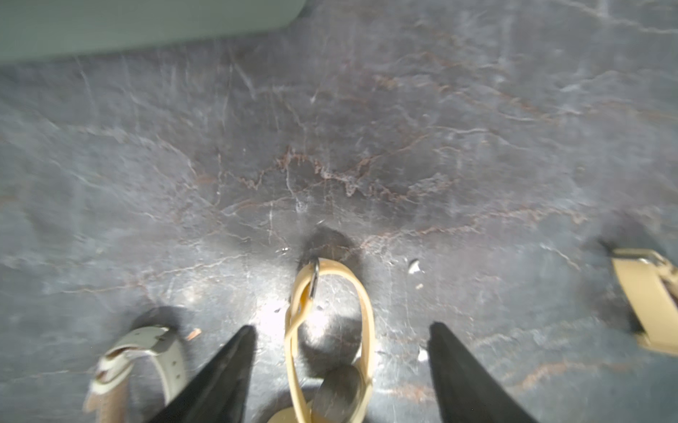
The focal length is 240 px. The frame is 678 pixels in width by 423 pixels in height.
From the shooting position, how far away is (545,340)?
0.487ft

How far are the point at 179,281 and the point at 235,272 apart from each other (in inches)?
1.08

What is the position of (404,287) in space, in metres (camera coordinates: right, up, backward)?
(0.035, -0.038, -0.132)

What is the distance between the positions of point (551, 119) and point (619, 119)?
0.038m

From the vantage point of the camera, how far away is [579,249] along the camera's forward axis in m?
0.136

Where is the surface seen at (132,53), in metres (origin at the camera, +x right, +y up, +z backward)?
(-0.084, 0.060, -0.097)

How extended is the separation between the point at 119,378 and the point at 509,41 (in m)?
0.235

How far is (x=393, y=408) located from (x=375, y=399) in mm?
14

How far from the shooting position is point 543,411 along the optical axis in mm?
162

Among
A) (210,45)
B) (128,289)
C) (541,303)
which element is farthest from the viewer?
(541,303)

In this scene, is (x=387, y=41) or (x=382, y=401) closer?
(x=387, y=41)

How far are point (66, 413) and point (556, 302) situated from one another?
0.279m

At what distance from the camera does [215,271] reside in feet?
0.397

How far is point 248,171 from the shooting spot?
0.365ft

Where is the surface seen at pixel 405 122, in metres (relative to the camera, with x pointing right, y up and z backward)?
(0.031, 0.039, -0.112)

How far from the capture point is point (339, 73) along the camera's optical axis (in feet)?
0.344

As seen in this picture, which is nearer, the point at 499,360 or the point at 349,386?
the point at 349,386

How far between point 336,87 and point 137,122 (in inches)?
3.42

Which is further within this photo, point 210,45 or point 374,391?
point 374,391

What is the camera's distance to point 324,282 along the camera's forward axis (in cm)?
12.7

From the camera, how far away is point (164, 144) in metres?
0.106

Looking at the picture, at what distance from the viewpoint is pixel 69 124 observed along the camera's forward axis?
0.101 metres

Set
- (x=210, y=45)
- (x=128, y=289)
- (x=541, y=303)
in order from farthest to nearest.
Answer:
(x=541, y=303) → (x=128, y=289) → (x=210, y=45)
